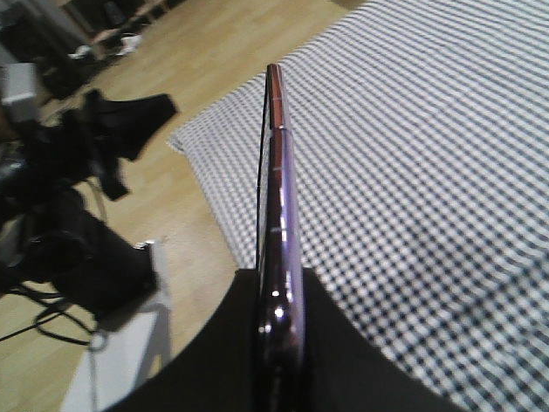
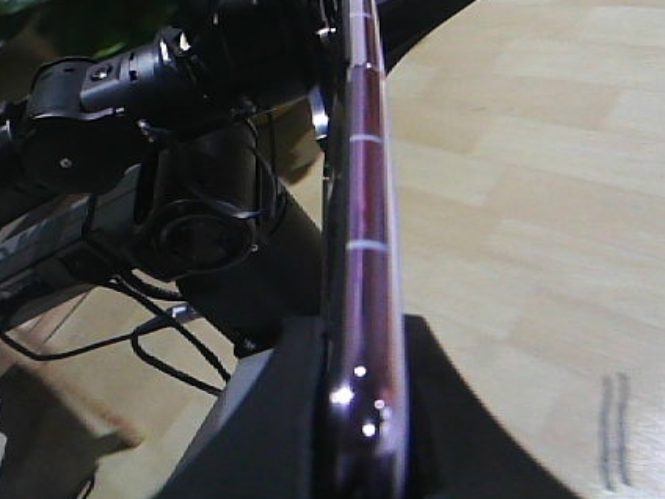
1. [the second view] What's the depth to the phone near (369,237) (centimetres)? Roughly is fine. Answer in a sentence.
From where the picture was taken, the phone near (369,237) is about 11 cm away.
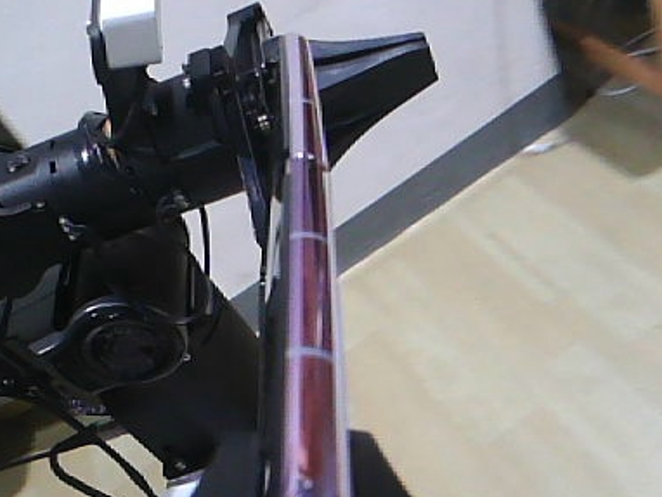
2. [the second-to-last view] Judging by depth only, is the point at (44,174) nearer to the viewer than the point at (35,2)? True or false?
True
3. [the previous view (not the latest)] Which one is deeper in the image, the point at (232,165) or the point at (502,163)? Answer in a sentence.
Of the point at (502,163) and the point at (232,165), the one with the larger depth is the point at (502,163).
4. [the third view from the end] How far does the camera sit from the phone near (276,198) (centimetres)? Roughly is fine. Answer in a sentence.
Relative to the camera, the phone near (276,198) sits at a depth of 12 cm.
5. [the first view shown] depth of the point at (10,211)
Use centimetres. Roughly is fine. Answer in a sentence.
The point at (10,211) appears at a camera distance of 44 cm.
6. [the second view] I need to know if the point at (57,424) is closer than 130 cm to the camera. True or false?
False
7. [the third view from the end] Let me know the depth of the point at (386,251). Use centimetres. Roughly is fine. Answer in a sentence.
The estimated depth of the point at (386,251) from the camera is 74 cm.
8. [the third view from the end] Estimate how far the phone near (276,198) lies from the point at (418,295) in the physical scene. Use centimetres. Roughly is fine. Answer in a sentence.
The actual distance between the point at (418,295) and the phone near (276,198) is close to 61 cm.
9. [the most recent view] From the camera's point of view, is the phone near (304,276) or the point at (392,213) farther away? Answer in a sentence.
Out of the point at (392,213) and the phone near (304,276), the one further from the camera is the point at (392,213).
